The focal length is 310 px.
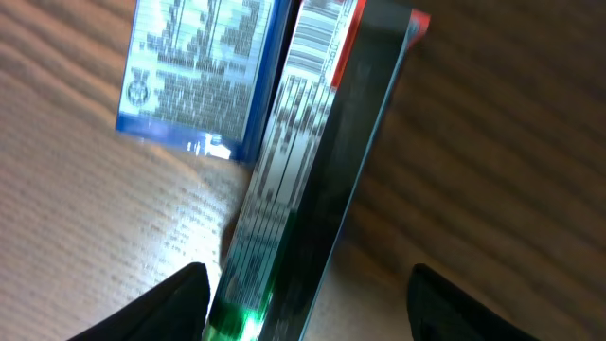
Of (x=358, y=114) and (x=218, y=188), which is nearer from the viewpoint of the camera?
(x=358, y=114)

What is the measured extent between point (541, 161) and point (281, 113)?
0.089m

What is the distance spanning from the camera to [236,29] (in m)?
0.079

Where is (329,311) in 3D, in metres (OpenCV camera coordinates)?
(0.009, 0.051, 0.111)

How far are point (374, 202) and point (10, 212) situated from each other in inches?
5.10

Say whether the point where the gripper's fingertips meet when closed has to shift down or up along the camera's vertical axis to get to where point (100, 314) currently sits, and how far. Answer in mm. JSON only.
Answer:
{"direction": "down", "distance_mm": 20}

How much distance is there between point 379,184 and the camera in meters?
0.105

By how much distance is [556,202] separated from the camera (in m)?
0.104

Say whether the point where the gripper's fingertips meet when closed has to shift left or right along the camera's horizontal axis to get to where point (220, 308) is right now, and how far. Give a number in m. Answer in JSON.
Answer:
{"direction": "left", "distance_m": 0.025}

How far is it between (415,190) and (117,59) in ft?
0.361

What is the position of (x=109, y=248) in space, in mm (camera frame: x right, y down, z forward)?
(-71, 28, 110)

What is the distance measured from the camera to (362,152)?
85mm

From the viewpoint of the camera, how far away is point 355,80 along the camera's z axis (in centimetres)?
8.3

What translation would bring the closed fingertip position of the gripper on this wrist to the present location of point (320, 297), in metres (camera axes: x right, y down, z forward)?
(0.006, 0.012, 0.015)

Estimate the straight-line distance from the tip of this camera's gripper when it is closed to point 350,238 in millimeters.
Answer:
23

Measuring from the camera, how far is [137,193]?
0.108 metres

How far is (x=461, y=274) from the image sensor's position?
0.108 m

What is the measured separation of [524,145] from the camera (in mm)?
102

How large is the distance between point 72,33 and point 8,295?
98 millimetres

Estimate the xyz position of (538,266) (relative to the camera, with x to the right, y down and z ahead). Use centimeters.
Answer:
(8.1, 3.4, 10.7)

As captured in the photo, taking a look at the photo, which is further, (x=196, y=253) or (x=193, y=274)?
(x=196, y=253)

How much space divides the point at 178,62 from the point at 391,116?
66 mm

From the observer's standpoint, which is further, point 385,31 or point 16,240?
point 16,240

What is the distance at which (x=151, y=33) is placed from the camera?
3.11 inches

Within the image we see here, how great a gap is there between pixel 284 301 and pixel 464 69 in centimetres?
9.3
